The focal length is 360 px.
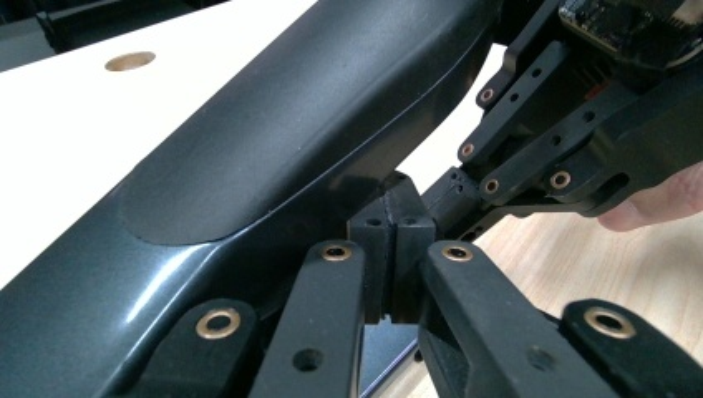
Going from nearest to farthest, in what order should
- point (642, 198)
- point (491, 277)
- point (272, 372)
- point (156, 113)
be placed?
point (272, 372)
point (491, 277)
point (642, 198)
point (156, 113)

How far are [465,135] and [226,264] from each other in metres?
0.211

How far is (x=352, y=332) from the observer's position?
0.181 feet

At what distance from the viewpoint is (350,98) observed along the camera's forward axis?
0.076 meters

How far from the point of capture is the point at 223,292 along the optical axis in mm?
73

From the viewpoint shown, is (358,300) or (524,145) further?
(524,145)

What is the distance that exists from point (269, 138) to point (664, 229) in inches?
8.20

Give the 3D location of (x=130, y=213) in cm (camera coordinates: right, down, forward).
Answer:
(-4.7, 0.3, 7.6)

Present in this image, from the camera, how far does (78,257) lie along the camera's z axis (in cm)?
7.3

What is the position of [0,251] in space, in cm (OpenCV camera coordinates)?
(-18.8, 2.8, 19.1)

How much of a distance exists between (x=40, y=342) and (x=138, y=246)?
2.2cm

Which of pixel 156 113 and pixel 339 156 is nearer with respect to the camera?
pixel 339 156

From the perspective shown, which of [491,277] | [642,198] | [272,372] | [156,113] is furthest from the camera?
[156,113]

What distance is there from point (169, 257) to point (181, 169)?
0.80 inches

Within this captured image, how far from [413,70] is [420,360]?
11.2 cm

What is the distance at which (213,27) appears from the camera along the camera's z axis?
424 mm

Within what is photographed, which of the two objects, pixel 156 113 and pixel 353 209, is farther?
pixel 156 113

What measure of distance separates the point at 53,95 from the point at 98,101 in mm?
52

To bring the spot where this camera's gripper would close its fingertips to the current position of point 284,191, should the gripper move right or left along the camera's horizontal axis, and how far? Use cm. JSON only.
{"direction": "left", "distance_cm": 2.3}

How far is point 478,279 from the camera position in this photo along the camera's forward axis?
0.222 feet

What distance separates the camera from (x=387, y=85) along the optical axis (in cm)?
7.7

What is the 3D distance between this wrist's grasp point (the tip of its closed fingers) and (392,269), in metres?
0.030

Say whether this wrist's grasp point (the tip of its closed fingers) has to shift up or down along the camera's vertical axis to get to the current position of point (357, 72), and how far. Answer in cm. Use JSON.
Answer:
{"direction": "up", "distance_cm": 2.9}

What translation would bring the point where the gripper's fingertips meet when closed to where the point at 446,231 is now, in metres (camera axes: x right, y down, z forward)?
(0.026, 0.010, 0.023)

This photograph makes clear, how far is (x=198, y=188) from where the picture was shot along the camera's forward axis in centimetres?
7.6

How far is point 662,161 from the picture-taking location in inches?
3.42

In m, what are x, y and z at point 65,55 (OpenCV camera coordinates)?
(-0.307, -0.154, 0.383)
